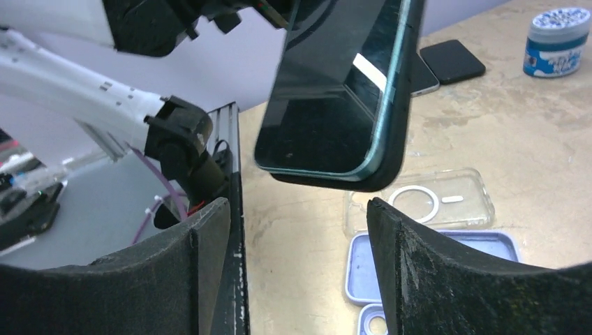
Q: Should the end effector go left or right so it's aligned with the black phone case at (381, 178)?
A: It's right for the black phone case at (381, 178).
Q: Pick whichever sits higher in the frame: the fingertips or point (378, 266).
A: In the frame, the fingertips appear higher than point (378, 266).
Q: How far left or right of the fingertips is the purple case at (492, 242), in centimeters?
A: Roughly 18.0 centimeters right for the purple case at (492, 242).
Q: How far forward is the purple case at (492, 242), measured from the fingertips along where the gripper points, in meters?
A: Roughly 0.043 meters ahead of the tips.
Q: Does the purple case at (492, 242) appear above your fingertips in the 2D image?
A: No.
